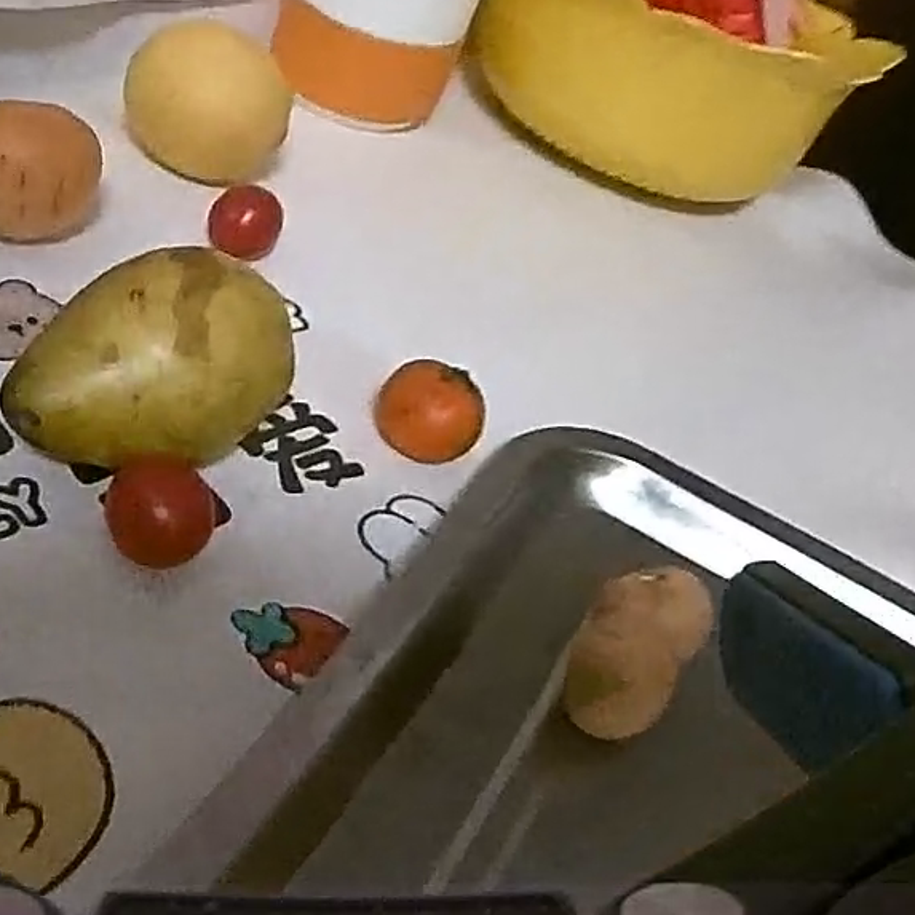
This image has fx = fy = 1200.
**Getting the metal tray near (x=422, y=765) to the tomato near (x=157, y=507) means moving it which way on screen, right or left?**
left

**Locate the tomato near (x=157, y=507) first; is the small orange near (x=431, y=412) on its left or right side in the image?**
right

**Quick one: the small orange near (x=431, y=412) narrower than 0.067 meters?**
yes

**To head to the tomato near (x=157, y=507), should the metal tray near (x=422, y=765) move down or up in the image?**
up

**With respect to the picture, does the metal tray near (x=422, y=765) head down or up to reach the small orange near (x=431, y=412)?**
up

